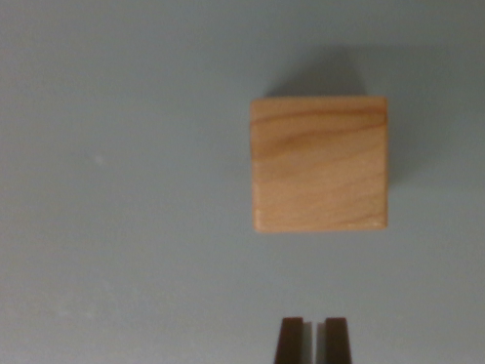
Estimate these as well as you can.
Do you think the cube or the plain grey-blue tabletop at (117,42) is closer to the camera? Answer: The cube
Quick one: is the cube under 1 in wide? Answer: No
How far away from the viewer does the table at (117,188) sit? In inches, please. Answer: Approximately 9.1 in
